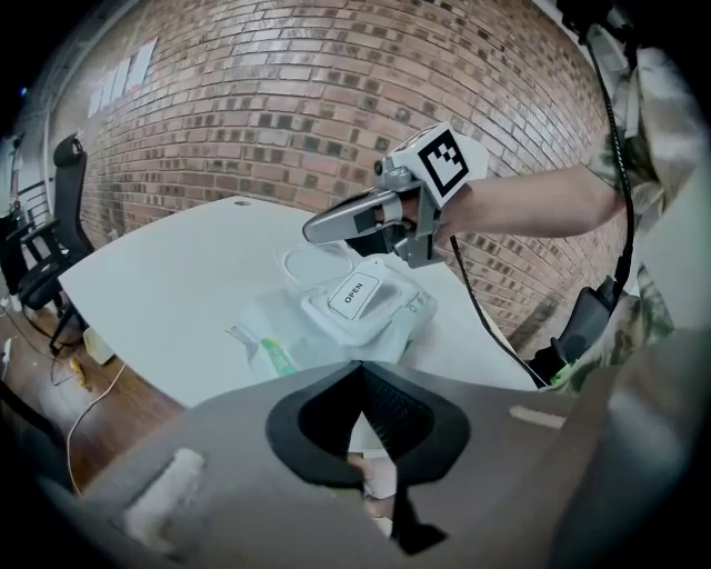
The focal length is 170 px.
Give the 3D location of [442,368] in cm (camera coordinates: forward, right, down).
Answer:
(18.3, 10.7, 10.9)

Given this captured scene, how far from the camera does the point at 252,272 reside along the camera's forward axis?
0.221 meters

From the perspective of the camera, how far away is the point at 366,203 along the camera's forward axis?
0.162 m

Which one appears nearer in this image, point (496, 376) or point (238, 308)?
point (238, 308)

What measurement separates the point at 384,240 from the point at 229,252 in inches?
9.94

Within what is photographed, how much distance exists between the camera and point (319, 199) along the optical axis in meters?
0.538

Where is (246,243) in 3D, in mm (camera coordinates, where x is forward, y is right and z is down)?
(277, -209, -71)

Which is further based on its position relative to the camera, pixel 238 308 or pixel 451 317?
pixel 451 317

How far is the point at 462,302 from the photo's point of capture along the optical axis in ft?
1.124

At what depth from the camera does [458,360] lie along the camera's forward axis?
7.87 inches

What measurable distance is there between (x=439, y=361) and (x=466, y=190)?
221 millimetres

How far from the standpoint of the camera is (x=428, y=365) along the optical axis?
0.597 ft

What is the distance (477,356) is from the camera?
8.46 inches

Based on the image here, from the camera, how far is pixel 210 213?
1.091 ft

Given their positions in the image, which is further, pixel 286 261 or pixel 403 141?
pixel 403 141

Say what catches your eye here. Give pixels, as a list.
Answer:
- white tabletop [190,268]
- rigid white flip lid [353,297]

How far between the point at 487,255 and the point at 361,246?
28.13 inches

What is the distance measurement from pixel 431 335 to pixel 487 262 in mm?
672
